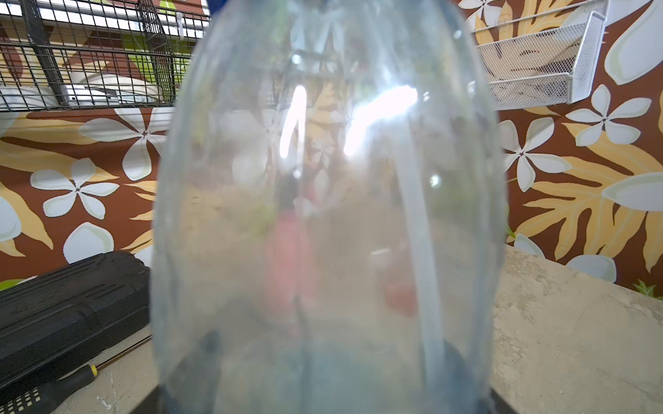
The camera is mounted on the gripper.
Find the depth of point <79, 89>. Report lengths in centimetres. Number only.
26.8

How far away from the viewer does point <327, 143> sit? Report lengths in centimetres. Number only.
9.5

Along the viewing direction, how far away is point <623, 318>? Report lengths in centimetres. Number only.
39.1

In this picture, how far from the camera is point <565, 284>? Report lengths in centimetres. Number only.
45.5

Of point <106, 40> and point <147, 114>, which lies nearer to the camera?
point <106, 40>

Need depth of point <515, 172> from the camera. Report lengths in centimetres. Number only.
58.1

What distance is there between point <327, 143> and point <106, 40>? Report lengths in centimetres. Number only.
47.4

